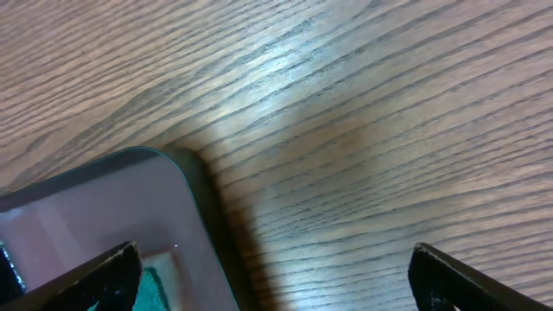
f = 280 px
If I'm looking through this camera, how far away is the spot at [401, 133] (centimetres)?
Roughly 16.2cm
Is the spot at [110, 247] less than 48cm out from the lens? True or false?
True
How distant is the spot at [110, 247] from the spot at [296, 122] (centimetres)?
Roughly 15.7cm
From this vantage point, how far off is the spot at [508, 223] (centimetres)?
Roughly 16.4cm
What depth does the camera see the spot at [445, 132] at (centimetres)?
Roughly 15.9cm
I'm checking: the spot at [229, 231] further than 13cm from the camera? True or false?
True
